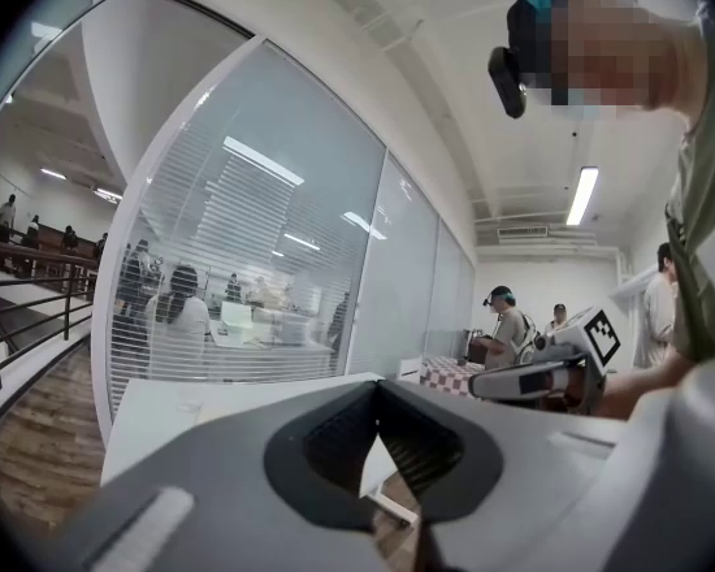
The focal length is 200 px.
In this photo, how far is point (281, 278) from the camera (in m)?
0.834

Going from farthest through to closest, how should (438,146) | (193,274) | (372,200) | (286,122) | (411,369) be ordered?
(438,146) > (411,369) > (372,200) > (286,122) > (193,274)

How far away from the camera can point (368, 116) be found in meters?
1.162

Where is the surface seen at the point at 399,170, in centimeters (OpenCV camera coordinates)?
(34.2, -96.6, 148.3)

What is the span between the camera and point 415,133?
1668 mm

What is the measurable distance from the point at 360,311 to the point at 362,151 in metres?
1.047

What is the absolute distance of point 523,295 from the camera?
3.150m

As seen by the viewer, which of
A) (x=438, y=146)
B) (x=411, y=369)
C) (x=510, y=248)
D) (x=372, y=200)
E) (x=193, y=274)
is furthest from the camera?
(x=510, y=248)

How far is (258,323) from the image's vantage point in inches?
29.80

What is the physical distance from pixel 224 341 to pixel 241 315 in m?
0.119

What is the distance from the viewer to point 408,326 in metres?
1.607

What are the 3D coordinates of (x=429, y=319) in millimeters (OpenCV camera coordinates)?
(746, 345, 1932)

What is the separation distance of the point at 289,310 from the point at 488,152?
3.094 metres

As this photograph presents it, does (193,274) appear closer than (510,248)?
Yes

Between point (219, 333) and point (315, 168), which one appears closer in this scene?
point (219, 333)

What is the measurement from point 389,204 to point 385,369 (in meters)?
1.223

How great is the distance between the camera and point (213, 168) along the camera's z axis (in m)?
0.596

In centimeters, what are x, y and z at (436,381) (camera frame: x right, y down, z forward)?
(65.5, 80.8, 147.4)

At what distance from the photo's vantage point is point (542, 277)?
2990 mm

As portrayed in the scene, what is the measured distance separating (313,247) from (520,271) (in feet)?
13.902

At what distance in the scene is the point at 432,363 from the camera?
1.732 metres

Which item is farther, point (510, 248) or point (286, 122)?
point (510, 248)

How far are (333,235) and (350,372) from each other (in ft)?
2.588
